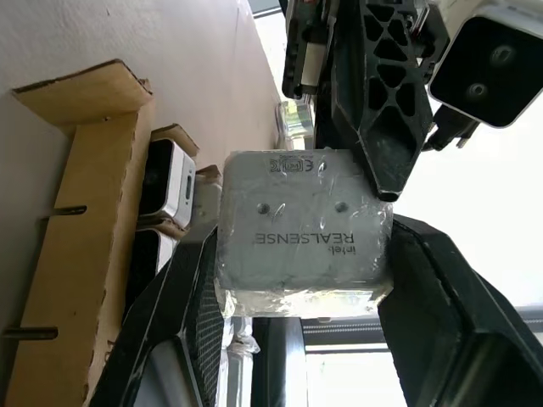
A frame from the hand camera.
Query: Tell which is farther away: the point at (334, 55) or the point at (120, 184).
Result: the point at (120, 184)
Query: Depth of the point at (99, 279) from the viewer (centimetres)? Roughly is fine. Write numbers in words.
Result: twelve centimetres
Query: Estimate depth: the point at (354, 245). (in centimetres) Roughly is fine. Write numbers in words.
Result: eight centimetres
